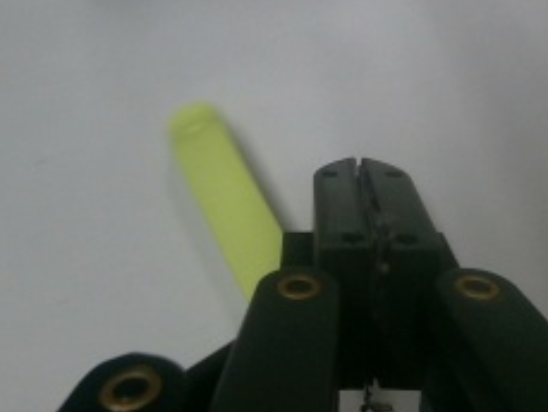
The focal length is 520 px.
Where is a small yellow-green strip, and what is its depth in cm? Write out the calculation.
Position in the image: (238, 211)
Opposite edges: (201, 210), (254, 183)
Apparent span = sqrt((254 - 201)^2 + (210 - 183)^2) = 59 px
True span: about 1.3 cm
Distance = focal length * true span / apparent span = 520 * 1.3 / 59 = 11.5 cm
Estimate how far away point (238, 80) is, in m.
0.138
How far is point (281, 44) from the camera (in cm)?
14.3
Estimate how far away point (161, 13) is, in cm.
15.1
